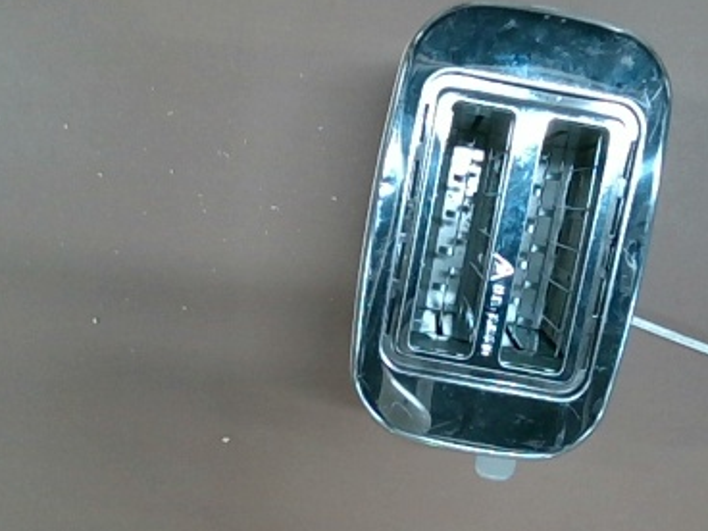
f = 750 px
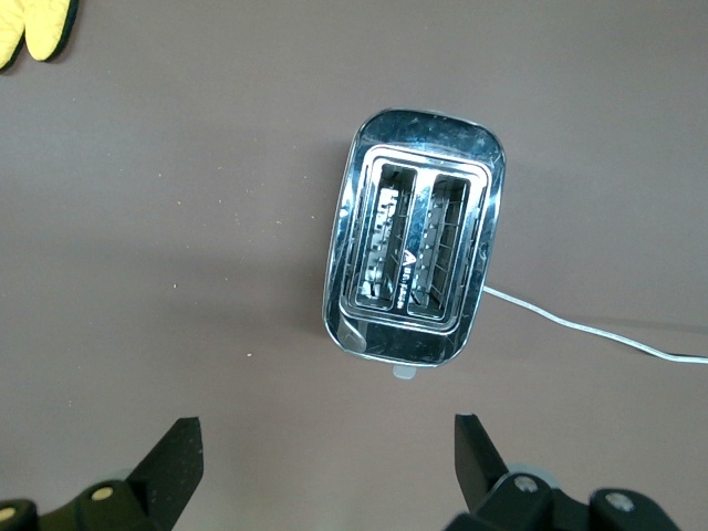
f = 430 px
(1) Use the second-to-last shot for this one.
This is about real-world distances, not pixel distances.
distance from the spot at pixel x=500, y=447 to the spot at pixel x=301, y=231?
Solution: Approximately 0.259 meters.
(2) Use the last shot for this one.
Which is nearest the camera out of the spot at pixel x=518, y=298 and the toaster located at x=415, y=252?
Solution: The toaster located at x=415, y=252 sits closer.
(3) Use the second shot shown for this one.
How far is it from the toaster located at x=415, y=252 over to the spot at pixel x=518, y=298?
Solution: 0.254 meters or so.
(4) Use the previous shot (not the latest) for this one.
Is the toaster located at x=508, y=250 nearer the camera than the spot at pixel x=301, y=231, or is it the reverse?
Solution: The toaster located at x=508, y=250, by the look of it.
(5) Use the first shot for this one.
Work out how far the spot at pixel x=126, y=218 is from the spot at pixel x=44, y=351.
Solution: ~0.131 meters
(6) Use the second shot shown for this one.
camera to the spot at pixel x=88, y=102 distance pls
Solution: Estimated at 0.580 meters.
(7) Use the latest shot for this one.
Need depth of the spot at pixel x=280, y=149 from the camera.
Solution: The camera is 0.581 meters from the spot at pixel x=280, y=149.
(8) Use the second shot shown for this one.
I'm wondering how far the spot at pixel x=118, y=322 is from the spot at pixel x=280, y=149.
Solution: About 0.341 meters.
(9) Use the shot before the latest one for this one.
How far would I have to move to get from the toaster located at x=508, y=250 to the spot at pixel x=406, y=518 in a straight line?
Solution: The distance is about 0.301 meters.
